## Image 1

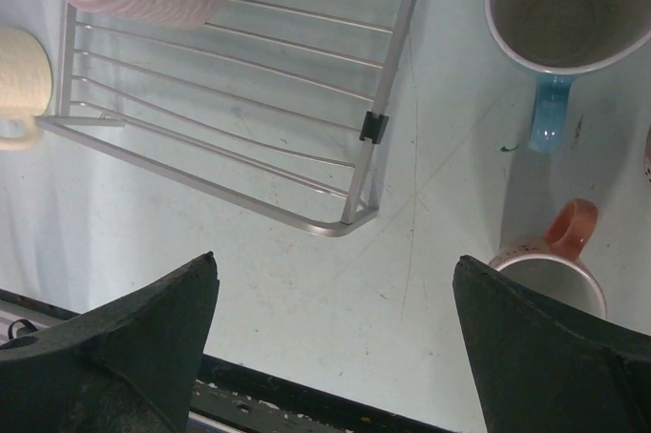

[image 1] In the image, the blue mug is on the right.
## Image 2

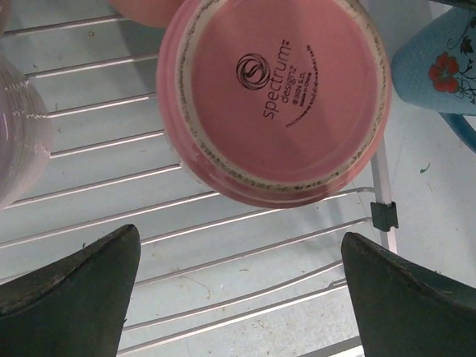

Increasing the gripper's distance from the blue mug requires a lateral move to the left.
